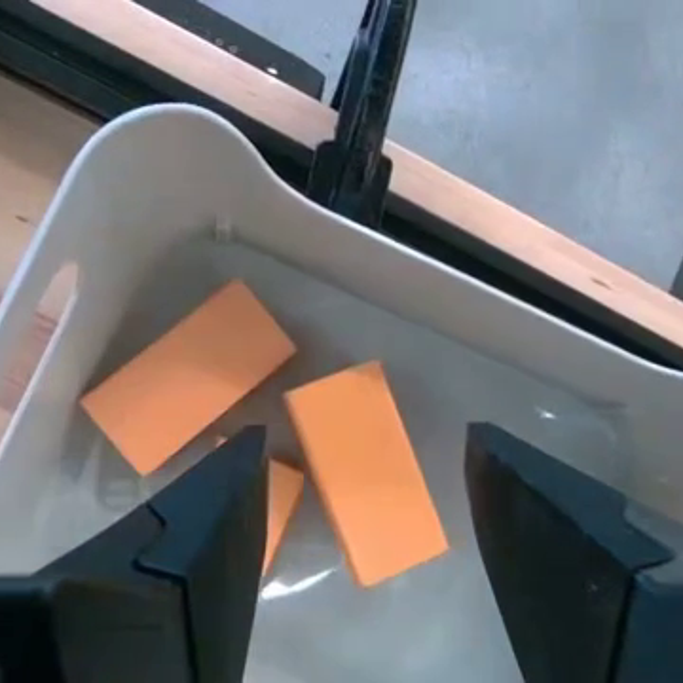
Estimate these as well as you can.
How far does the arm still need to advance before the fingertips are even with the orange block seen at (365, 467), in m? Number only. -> 0.062
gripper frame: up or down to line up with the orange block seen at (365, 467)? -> down
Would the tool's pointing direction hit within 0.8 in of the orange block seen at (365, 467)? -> Nope.
